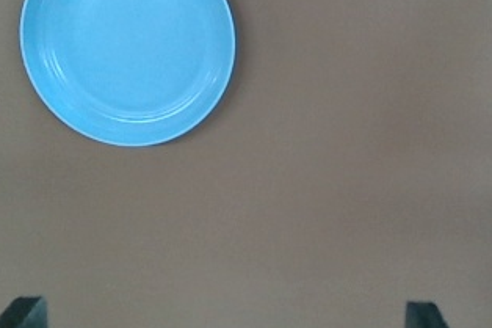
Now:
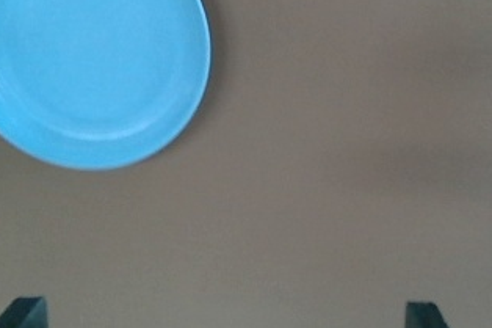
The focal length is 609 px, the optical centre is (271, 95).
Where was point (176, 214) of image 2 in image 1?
[197, 191]
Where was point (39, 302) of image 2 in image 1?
on the gripper
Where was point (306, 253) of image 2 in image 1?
[306, 228]
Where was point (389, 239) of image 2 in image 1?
[376, 217]
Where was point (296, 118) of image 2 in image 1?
[302, 110]
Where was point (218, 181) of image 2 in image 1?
[234, 163]
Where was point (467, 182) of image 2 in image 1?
[443, 169]
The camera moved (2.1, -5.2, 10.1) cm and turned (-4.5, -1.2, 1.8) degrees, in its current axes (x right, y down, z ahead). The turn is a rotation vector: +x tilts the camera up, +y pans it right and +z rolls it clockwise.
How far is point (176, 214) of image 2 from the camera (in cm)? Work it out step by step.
Same point in image 1: (197, 191)
Lens distortion: small
Corrected for the turn = (197, 191) rotated by (4.5, 1.2, -1.8) degrees = (213, 144)
Disparity in y = 144 - 214 = -70 px
Pixels from centre = 144 - 95 = 49 px
Depth = (focal length * move down - pixels from centre * move ahead) / disparity = (609 * (-5.2) - 49 * 10.1) / (-70) = (-3166.8 - 494.9) / (-70) = -3661.7 / (-70) = 52.3 cm
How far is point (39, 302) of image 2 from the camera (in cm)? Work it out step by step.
Same point in image 1: it moves with the camera, so can't triangulate
Depth by eye ~ 14.6 cm
